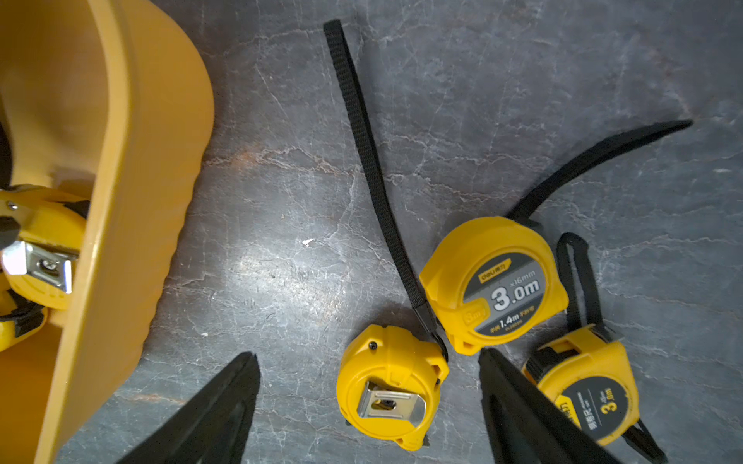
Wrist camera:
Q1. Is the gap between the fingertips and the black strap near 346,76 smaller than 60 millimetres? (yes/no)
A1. no

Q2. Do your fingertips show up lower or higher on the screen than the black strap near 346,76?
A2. lower

